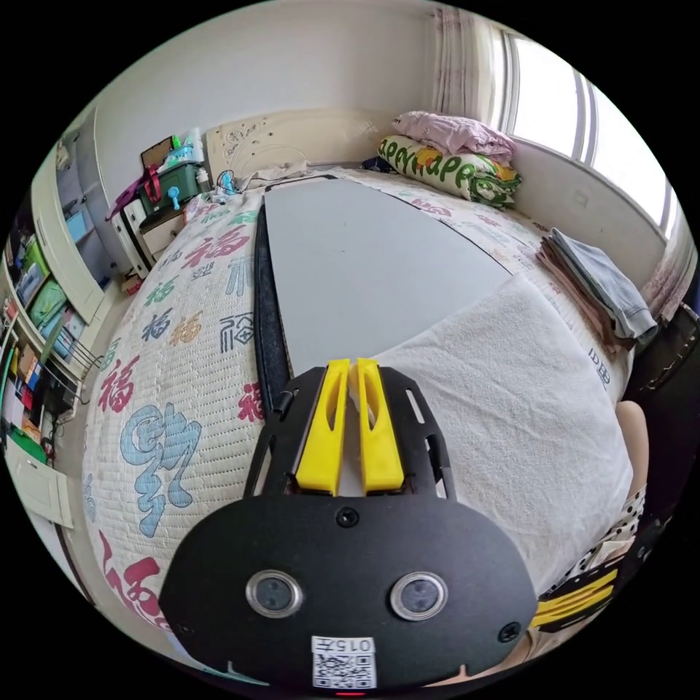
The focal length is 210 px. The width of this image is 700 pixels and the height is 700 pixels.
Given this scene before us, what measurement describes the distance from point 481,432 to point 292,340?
379 mm

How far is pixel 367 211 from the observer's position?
83.9 centimetres

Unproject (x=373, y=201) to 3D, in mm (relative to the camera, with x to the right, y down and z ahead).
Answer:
(116, -879, 958)

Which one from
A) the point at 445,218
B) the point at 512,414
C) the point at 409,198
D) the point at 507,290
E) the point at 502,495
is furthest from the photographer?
the point at 409,198

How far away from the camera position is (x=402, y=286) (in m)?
0.50

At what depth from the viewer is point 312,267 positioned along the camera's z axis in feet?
1.82

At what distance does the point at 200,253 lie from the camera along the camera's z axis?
0.75m

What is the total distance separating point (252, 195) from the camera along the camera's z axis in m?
1.33

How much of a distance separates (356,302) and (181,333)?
48.3cm

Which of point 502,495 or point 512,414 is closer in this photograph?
point 502,495

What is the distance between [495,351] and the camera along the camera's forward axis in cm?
33.1

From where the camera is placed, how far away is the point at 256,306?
1.577 feet

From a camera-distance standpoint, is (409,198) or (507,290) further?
(409,198)

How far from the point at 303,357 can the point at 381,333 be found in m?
0.16

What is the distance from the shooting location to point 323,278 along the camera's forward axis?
1.712 ft

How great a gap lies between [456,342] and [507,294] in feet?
0.90

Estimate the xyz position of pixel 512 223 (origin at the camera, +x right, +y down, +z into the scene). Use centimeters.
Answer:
(134.0, -113.3, 118.9)

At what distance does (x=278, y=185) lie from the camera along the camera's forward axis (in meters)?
1.54

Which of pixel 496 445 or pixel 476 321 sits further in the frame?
pixel 476 321

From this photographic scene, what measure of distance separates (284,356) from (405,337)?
0.25 meters

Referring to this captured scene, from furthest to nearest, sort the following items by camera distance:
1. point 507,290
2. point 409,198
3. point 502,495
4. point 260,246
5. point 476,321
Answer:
point 409,198 → point 260,246 → point 507,290 → point 476,321 → point 502,495

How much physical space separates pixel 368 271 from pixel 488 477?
1.762ft

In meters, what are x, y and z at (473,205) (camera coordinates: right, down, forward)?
(1.065, -1.350, 1.328)
